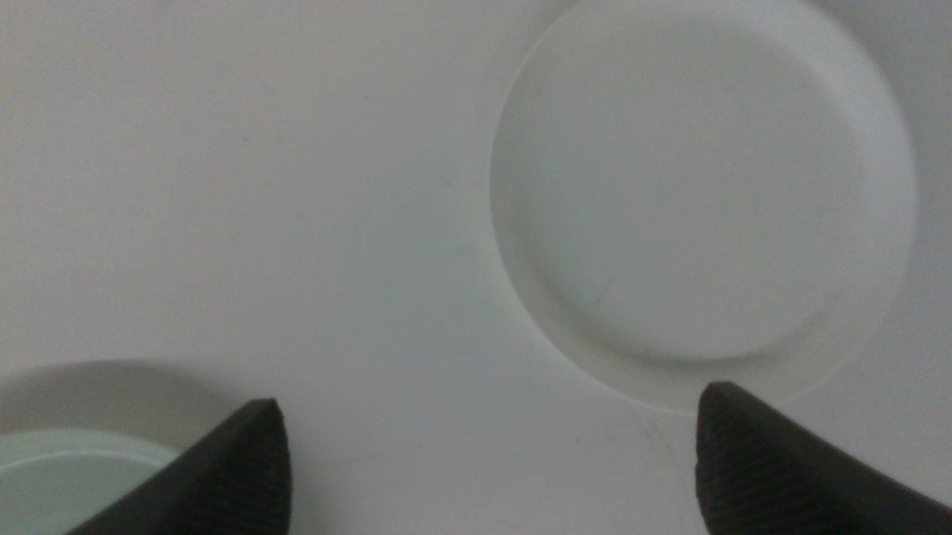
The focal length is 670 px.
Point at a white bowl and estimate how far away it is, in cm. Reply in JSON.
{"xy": [701, 193], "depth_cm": 29.3}
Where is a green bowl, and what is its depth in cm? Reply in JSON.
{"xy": [75, 474], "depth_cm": 25.5}
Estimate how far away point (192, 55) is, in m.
0.274
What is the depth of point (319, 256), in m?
0.275
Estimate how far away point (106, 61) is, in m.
0.270
